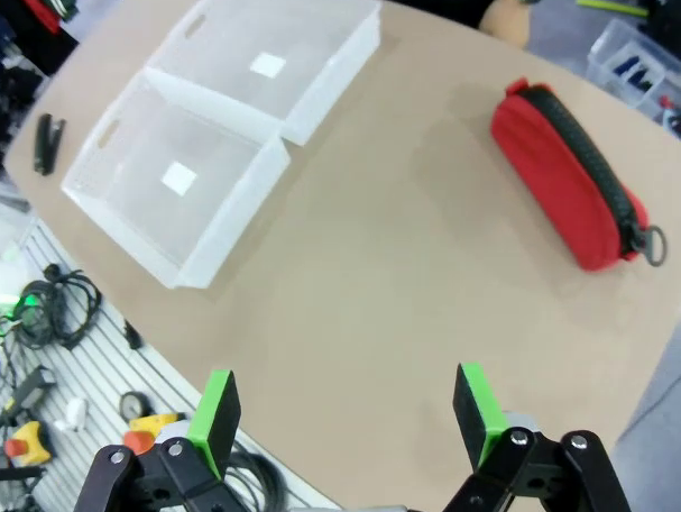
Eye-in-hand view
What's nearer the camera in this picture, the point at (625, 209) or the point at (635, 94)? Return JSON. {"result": "point at (625, 209)"}
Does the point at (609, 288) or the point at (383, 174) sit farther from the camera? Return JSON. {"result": "point at (383, 174)"}
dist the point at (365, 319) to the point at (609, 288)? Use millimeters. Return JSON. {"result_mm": 274}
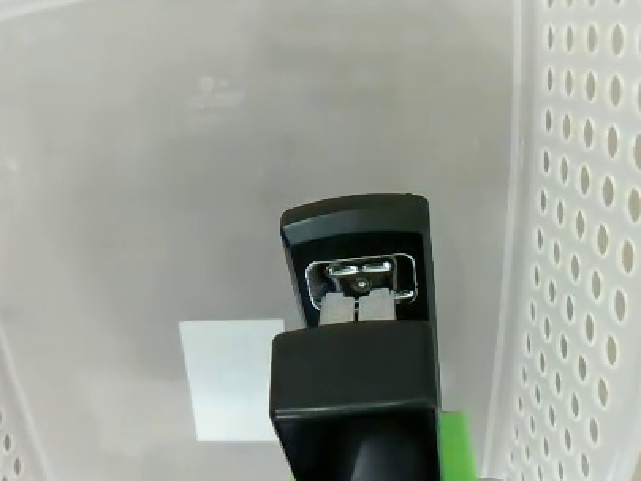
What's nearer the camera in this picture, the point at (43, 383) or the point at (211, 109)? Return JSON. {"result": "point at (211, 109)"}
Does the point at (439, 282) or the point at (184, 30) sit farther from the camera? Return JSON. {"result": "point at (439, 282)"}
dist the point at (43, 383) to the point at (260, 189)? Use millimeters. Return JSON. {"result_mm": 113}
